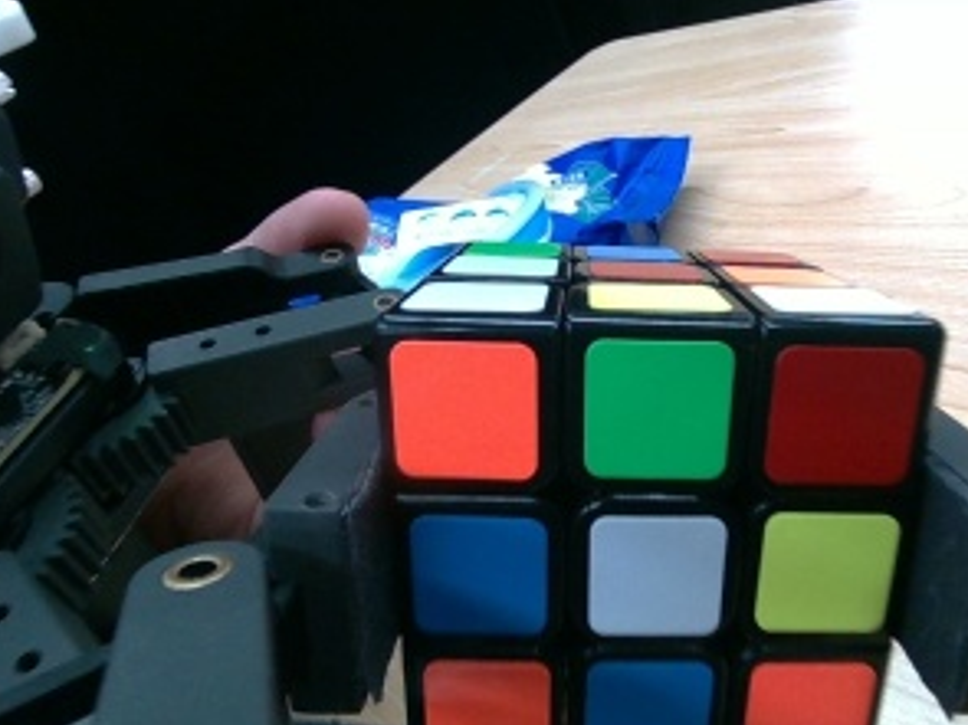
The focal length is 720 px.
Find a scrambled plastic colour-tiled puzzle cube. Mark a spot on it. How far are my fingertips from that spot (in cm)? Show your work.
Where the fingertips would meet: at (628, 428), depth: about 11.2 cm
Scrambled plastic colour-tiled puzzle cube: at (657, 401), depth: about 7.2 cm
Forward = object depth - fingertip depth = 7.2 - 11.2 = -4.0 cm
Right of the fingertips: about 0.0 cm
Down from the fingertips: about -0.5 cm
Straight-line distance = sqrt(forward^2 + right^2 + down^2) = sqrt((-4.0)^2 + 0.0^2 + (-0.5)^2) = 4.0 cm
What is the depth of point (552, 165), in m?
0.385
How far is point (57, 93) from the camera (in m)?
0.893
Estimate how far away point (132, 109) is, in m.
0.947
